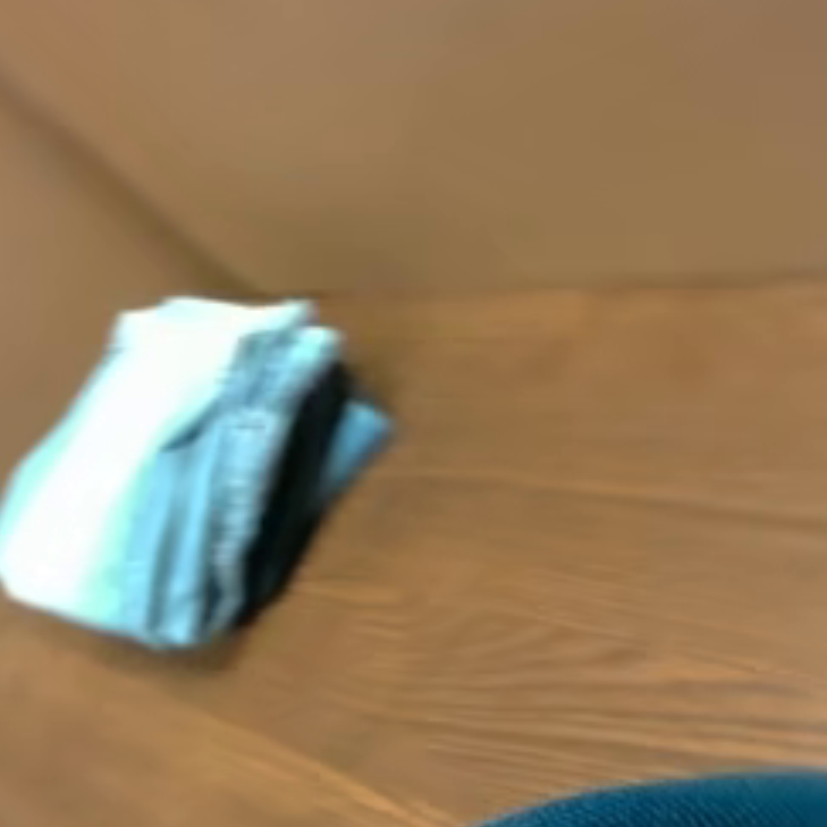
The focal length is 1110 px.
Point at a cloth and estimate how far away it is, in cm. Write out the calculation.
Position in the image: (131, 522)
Endpoints: (84, 623), (303, 303)
Size in pixels = sqrt((303 - 84)**2 + (623 - 303)**2) = 388 px
Actual size ~ 27.4 cm
Depth = focal length * actual size / size in pixels = 1110 * 27.4 / 388 = 78.4 cm
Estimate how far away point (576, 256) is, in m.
0.756
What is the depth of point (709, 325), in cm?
69.1
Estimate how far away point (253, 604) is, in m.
0.808
